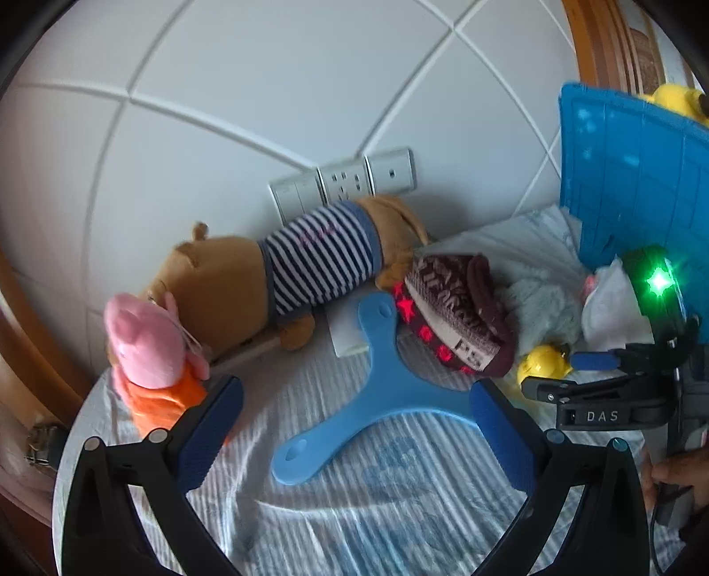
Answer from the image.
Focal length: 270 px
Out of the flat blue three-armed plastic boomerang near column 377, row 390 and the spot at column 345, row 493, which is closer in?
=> the spot at column 345, row 493
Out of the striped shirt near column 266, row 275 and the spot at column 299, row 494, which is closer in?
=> the spot at column 299, row 494
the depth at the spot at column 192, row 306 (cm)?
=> approx. 26.6 cm
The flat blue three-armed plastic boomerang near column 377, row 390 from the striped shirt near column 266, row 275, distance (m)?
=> approx. 0.190 m
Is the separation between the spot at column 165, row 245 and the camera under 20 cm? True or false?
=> false
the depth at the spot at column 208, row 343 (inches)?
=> approx. 11.0 in
